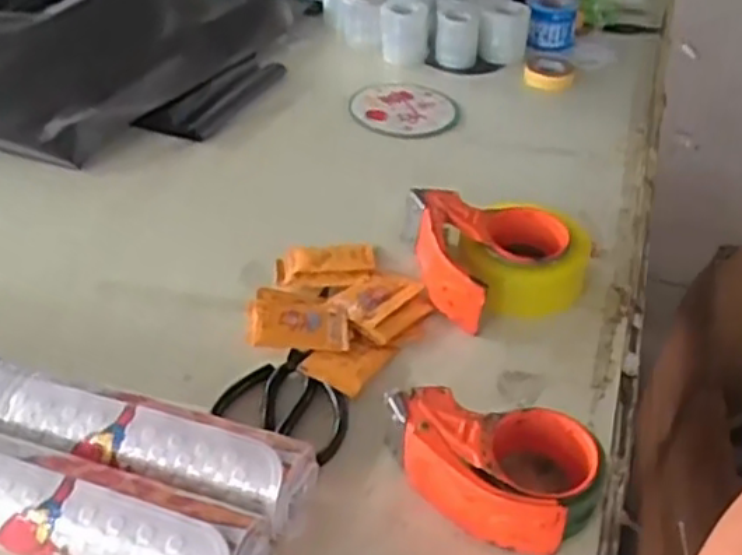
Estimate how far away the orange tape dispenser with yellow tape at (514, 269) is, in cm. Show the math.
Opposite edges: (414, 252), (592, 252)
Real size ≈ 17.0 cm
Apparent size = 592 − 414 = 178 px
Focal length ≈ 850 px
Distance = focal length × real size ÷ apparent size = 850 × 17.0 ÷ 178 = 81.2 cm
